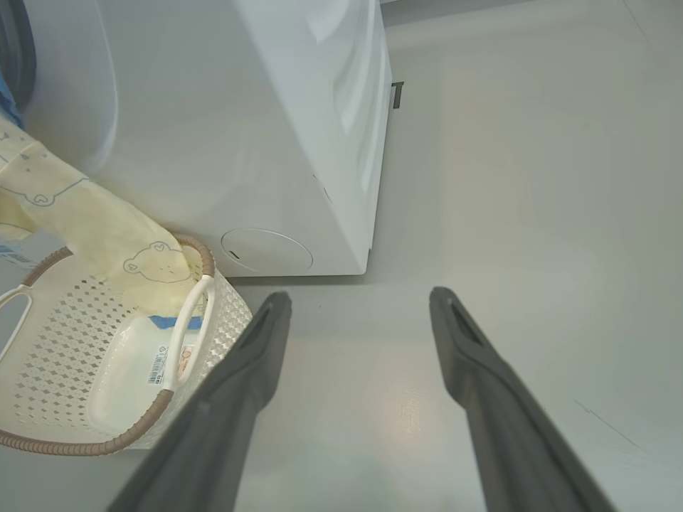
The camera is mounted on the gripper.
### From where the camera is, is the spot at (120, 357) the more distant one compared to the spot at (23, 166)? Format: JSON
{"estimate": true}

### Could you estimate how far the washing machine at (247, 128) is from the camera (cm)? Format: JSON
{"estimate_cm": 25.7}

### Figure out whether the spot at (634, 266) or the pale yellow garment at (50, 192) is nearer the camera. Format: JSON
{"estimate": "pale yellow garment at (50, 192)"}

